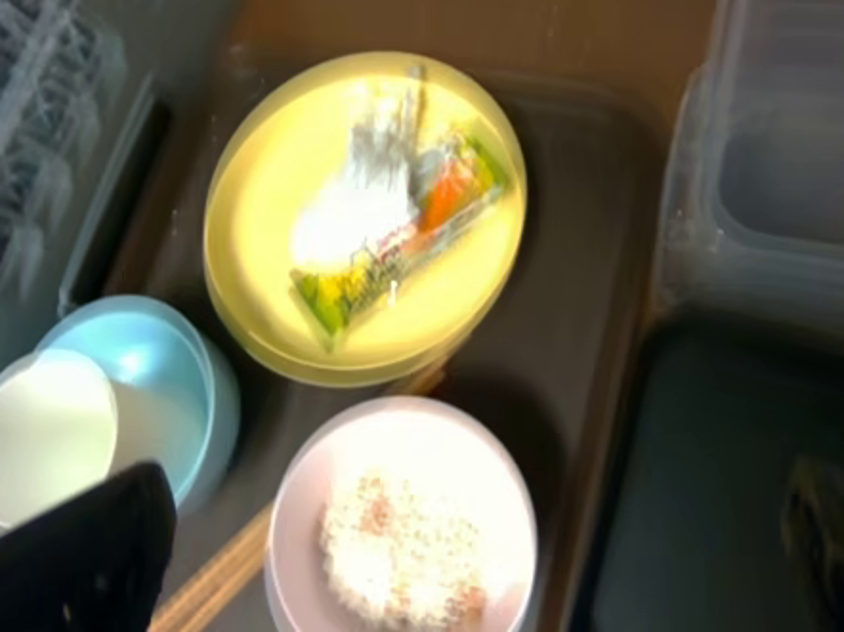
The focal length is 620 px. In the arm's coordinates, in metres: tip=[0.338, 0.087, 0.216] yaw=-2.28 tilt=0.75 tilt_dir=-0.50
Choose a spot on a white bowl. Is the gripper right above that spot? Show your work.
White bowl: at (398, 432)
Spot straight below the gripper: (553, 491)
Offset right in the image ≈ -0.071 m
Offset up in the image ≈ 0.026 m
Image right, in the arm's axes = (cos(yaw), sin(yaw)) = (cos(-2.28), sin(-2.28)) = (-0.651, -0.759)
Image up, in the arm's axes = (-sin(yaw), cos(yaw)) = (0.759, -0.651)
Move = offset right × image right + offset up × image up = -0.071 × (-0.651, -0.759) + 0.026 × (0.759, -0.651) = (0.066, 0.037) m
Target = tip + move = (0.338, 0.087) + (0.066, 0.037) = (0.404, 0.124) m
Distance to move = √(0.066² + 0.037²) = 0.076 m
Lined up (within 0.02 m)? 0.076 ≥ 0.02, so no
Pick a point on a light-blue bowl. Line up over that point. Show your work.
Light-blue bowl: at (130, 333)
Spot straight below the gripper: (553, 491)
Offset right in the image ≈ -0.223 m
Offset up in the image ≈ 0.079 m
Image right, in the arm's axes = (cos(yaw), sin(yaw)) = (cos(-2.28), sin(-2.28)) = (-0.651, -0.759)
Image up, in the arm's axes = (-sin(yaw), cos(yaw)) = (0.759, -0.651)
Move = offset right × image right + offset up × image up = -0.223 × (-0.651, -0.759) + 0.079 × (0.759, -0.651) = (0.205, 0.118) m
Target = tip + move = (0.338, 0.087) + (0.205, 0.118) = (0.543, 0.205) m
Distance to move = √(0.205² + 0.118²) = 0.237 m
Lined up before the move (within 0.02 m)? 0.237 ≥ 0.02, so no
